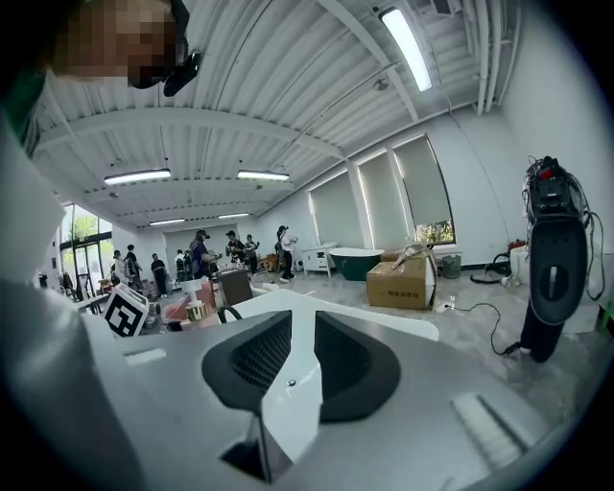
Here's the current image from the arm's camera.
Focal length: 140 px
Measured from the camera, the closer of the point at column 222, row 151 and the point at column 308, row 348 is the point at column 308, row 348.
Seen from the camera, of the point at column 415, row 262 and the point at column 292, row 125 the further one is the point at column 292, row 125.
The camera depth at the point at column 378, row 235 is 299 cm.
The photo places the point at column 299, row 200 at a depth of 459 cm.
The distance from the point at column 378, row 235 to the point at column 308, row 348 is 277 cm.
From the point at column 292, row 125 to the point at column 299, row 200 it is 270 cm.
The depth of the point at column 301, row 190 is 446 cm.
Straight-line distance, the point at column 301, row 190 to the point at column 222, row 151: 271 cm.
